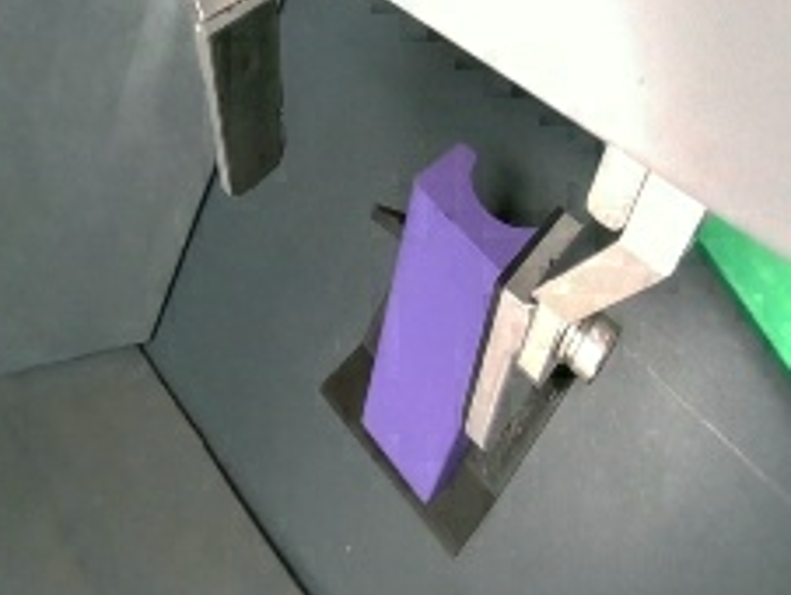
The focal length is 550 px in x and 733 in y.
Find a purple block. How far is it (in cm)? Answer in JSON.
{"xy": [453, 253], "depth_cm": 23.2}
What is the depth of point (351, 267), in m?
0.39
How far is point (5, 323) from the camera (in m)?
0.48
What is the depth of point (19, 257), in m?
0.46
